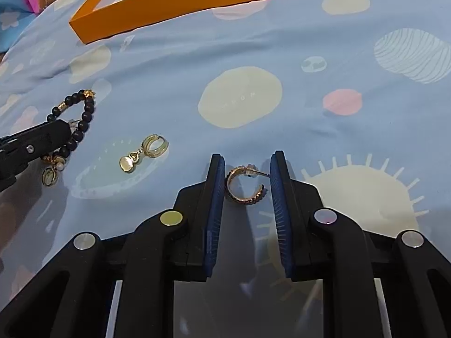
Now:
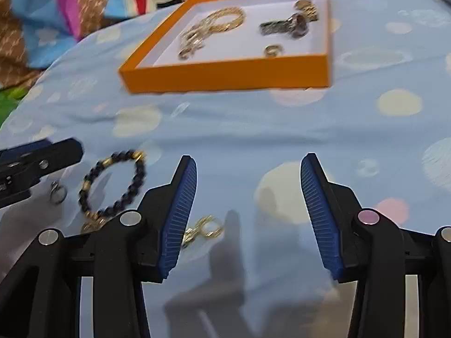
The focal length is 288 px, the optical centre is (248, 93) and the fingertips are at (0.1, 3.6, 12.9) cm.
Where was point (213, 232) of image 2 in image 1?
[158, 150]
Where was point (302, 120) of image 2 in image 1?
[244, 30]
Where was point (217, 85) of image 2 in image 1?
[162, 16]
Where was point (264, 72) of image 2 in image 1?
out of view
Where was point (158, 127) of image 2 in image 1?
[108, 64]
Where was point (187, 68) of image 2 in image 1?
[131, 2]
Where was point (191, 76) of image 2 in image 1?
[137, 9]
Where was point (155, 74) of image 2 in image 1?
[103, 15]
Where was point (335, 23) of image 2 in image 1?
out of view
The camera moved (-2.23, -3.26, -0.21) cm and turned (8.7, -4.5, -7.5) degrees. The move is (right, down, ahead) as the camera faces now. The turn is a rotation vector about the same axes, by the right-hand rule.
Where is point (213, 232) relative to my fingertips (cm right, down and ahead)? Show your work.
In image 1: (158, 150)
Lens distortion: too large to triangulate
Depth by eye ≈ 15.0 cm
Right of the camera ≈ -2.0 cm
Down from the camera ≈ 8.0 cm
Offset = (right, down, depth) - fingertips = (-2.0, 8.0, 15.0) - (0.1, 3.6, 12.9) = (-2.1, 4.4, 2.1) cm
Would the fingertips close on that exact spot? no
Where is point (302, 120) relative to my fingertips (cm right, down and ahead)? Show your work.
In image 1: (244, 30)
Lens distortion: small
Corrected for the turn = (244, 30) rotated by (-8.7, 4.5, 7.5) degrees = (272, 76)
Parallax in y = 76 - 120 = -44 px
Pixels from centre = 76 - 93 = -17 px
Depth = (focal length × move down - pixels from centre × move ahead) / parallax = (288 × (-3.26) - (-17) × (-0.21)) / (-44) = (-938.88 - 3.57) / (-44) = -942.45 / (-44) = 21.4 cm
Right of the camera = (x - centre x) × depth / focal length = (302 - 248) × 21.4 / 288 = 4.0 cm
Down from the camera = (y - centre y) × depth / focal length = (120 - 93) × 21.4 / 288 = 2.0 cm
Offset = (right, down, depth) - fingertips = (4.0, 2.0, 21.4) - (0.1, 3.6, 12.9) = (3.9, -1.6, 8.5) cm
Would the fingertips close on that exact spot? no
